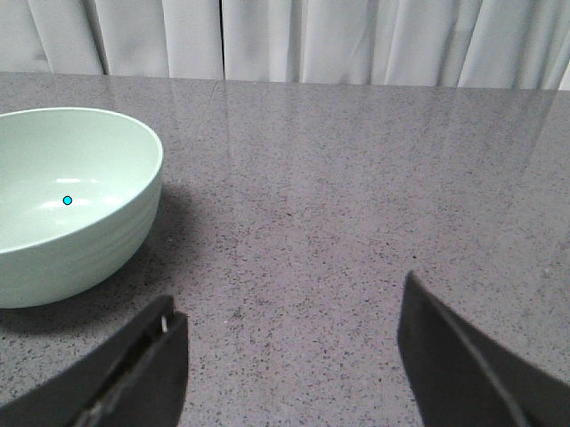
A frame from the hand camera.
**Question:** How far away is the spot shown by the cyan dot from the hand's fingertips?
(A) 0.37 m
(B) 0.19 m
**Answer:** A

